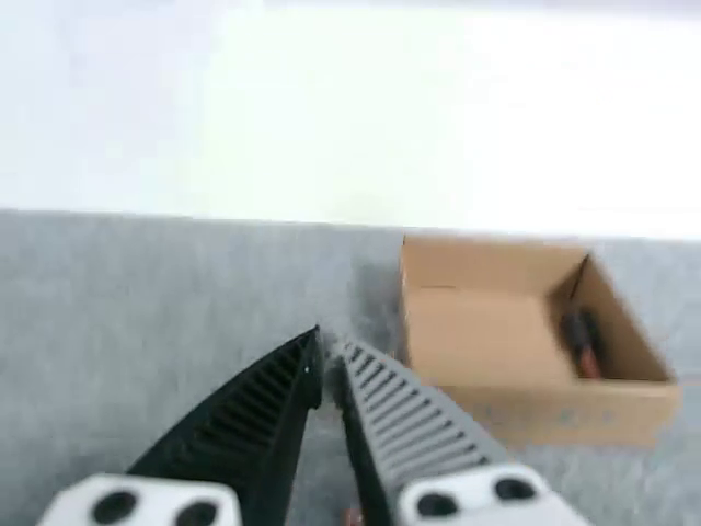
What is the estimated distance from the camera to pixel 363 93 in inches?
17.51

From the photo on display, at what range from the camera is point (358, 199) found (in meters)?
0.503

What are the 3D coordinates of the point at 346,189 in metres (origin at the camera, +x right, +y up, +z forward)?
(-0.004, 0.074, 0.496)

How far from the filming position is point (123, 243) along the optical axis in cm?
47.0

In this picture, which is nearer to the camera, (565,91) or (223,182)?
(565,91)

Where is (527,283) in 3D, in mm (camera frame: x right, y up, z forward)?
(152, -17, 423)

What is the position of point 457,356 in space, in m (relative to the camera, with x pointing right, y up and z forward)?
(0.078, -0.068, 0.359)

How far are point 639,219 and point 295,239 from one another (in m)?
0.352

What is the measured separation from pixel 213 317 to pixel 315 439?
0.139m

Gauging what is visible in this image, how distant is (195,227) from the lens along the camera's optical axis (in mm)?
496

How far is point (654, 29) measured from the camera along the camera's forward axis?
0.409 metres

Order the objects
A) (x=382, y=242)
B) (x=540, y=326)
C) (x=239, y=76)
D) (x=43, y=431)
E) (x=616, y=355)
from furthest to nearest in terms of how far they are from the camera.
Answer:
(x=382, y=242), (x=239, y=76), (x=540, y=326), (x=616, y=355), (x=43, y=431)

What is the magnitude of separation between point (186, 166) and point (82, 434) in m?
0.273

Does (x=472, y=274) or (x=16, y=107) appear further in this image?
(x=16, y=107)

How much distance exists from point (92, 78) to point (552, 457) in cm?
47.3

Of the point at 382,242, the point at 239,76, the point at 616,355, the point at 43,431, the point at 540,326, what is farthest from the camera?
the point at 382,242

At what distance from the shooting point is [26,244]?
46.5cm

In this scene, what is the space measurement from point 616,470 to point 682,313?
0.185 metres

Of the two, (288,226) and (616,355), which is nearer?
(616,355)

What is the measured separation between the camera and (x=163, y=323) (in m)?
0.381

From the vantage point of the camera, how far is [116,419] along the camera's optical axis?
0.309 m

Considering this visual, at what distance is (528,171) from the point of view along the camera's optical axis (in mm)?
483

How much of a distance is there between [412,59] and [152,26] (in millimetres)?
221
